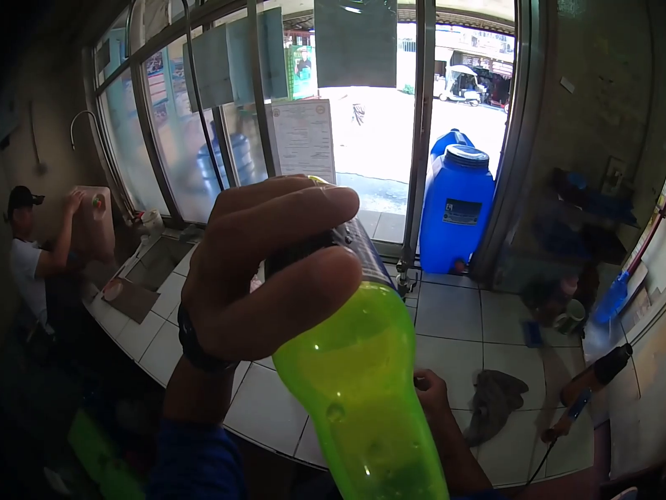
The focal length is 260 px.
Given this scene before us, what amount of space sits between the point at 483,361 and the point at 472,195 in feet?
1.446

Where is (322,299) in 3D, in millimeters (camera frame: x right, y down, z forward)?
(-3, 13, 67)

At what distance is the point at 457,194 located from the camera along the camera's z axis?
58.0 centimetres

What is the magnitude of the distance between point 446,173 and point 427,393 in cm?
52.4

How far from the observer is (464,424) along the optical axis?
431 mm

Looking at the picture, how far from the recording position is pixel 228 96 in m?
0.644

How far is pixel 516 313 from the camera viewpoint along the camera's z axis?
628 mm

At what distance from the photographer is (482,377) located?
0.485 meters

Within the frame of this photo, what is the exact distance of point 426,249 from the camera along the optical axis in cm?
76.7

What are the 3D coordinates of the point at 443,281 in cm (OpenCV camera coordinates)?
(37.1, 10.6, 80.0)

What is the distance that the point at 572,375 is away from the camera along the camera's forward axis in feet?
1.359

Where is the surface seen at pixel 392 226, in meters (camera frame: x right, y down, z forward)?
(0.245, -0.098, 1.044)

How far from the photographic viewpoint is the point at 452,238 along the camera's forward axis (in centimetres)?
68.9

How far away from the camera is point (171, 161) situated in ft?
5.177
